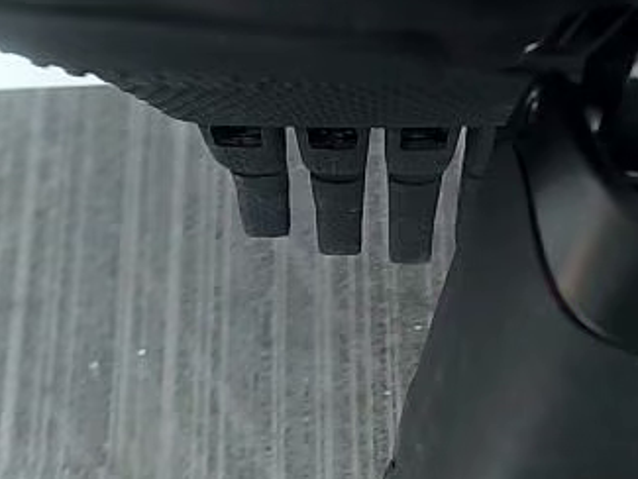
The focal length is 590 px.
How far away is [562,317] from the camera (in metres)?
0.059

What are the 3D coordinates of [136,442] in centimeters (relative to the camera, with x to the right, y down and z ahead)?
(-16.6, 18.9, 59.0)

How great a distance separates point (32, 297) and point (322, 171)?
570 mm

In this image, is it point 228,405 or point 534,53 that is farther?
point 228,405

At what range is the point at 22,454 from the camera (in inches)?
23.79

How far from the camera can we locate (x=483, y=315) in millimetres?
67

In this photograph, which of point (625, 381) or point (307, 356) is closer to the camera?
point (625, 381)

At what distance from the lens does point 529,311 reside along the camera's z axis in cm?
6.2

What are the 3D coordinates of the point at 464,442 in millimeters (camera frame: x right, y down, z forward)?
(18, 25, 73)

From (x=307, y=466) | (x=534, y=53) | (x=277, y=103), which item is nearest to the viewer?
(x=534, y=53)

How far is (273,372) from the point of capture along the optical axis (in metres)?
0.582

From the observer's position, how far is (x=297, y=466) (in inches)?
22.26

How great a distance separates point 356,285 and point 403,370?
0.092 meters

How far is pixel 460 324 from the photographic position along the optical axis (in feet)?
0.235

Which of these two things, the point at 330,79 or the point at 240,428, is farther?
the point at 240,428

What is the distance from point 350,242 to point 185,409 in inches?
18.33

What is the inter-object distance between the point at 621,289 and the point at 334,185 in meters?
0.095

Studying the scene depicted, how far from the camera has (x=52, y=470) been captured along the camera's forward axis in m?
0.598

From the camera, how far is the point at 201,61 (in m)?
0.065

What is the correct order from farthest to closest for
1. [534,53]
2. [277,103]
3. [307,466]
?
[307,466], [277,103], [534,53]

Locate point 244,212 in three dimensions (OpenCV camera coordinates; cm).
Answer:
(-1.8, -0.7, 15.5)

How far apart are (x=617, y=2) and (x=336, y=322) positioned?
21.30 inches
